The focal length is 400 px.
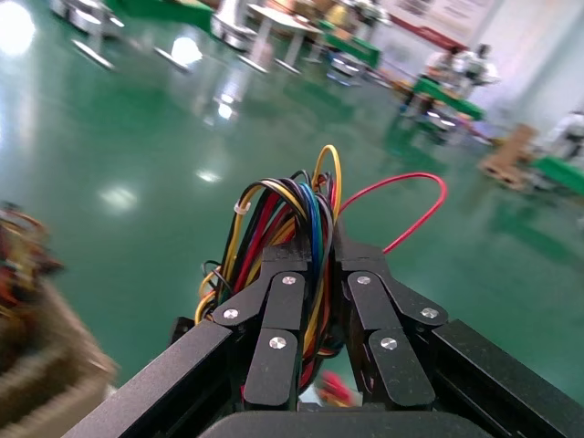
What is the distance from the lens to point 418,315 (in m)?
0.10

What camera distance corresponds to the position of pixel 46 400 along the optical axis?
0.48 metres

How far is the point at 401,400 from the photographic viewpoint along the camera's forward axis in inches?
2.87

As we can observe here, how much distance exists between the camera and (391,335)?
0.294 feet

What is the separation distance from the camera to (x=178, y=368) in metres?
0.08

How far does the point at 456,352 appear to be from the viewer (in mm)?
86

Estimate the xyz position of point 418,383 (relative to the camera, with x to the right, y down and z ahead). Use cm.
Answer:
(2.4, 3.2, 7.6)

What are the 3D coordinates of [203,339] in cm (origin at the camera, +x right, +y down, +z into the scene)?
(-2.0, 2.8, 9.0)

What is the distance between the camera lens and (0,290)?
45.7cm

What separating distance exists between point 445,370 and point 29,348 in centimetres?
58.7

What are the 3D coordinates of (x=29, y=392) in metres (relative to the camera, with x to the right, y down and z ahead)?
(-0.304, 0.201, 0.454)

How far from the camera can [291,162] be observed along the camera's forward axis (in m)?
3.13

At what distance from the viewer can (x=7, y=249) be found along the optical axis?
1.723 feet
